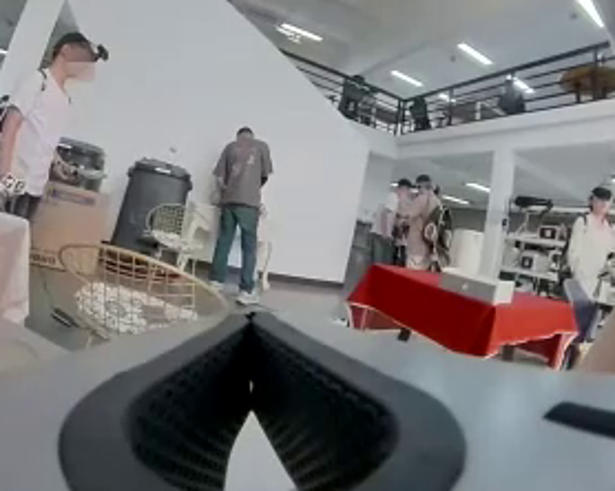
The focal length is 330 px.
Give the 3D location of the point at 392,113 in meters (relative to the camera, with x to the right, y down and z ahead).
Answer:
(1.829, -2.641, 6.512)

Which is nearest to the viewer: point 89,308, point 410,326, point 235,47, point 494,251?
point 89,308

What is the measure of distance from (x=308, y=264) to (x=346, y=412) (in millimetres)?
4124

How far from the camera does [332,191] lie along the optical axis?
4249 mm

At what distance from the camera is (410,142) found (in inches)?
233.41

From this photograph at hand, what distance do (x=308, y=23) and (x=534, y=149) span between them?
4835mm

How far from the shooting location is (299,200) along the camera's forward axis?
400.0cm

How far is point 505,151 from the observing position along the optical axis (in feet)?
14.97

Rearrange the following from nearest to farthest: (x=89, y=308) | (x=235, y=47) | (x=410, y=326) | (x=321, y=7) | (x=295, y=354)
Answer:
(x=295, y=354) < (x=89, y=308) < (x=410, y=326) < (x=235, y=47) < (x=321, y=7)

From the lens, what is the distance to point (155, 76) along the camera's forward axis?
9.531ft

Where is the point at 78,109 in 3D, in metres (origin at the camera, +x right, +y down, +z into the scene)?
(-2.241, -1.260, 2.590)

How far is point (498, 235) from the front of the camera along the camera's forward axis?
4641mm

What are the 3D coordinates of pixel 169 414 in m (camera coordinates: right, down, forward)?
(-0.031, 0.042, 0.075)

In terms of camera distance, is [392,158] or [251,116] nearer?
[251,116]

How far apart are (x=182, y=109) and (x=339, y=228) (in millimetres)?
2454

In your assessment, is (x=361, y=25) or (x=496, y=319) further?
(x=361, y=25)

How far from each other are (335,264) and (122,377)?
14.350 ft

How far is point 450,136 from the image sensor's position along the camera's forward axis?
530.9 cm

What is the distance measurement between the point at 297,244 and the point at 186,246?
1.72 metres

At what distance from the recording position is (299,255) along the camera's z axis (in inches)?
161.89

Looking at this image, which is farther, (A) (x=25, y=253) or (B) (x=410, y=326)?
(B) (x=410, y=326)

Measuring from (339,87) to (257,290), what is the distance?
444.0cm

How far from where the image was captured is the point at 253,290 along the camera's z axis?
332.7 centimetres
